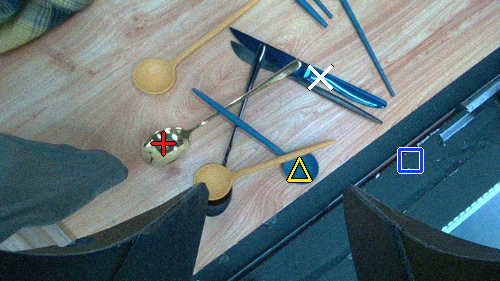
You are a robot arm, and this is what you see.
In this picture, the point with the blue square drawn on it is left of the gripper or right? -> Looks like right.
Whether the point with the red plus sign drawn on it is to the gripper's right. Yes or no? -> no
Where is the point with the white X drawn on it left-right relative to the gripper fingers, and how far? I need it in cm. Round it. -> My estimate is 5cm right.
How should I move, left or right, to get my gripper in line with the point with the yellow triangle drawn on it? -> Confirmed: right.
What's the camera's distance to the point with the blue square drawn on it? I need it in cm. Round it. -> That's 37cm.
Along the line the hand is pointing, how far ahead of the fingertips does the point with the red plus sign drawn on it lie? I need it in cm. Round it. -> 12cm or so.
